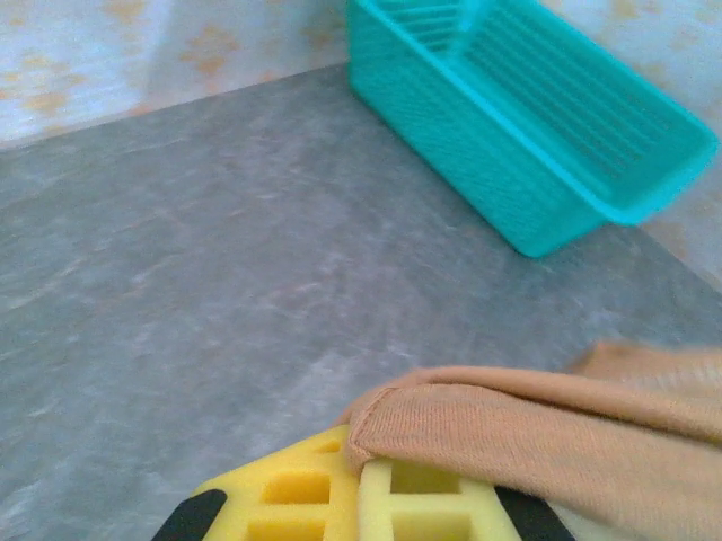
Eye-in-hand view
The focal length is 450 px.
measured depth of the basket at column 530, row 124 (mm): 551
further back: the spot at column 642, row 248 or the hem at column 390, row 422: spot at column 642, row 248
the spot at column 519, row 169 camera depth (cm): 35.4
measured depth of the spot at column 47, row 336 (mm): 262
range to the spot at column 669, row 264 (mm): 478
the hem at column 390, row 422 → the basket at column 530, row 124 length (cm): 56.7
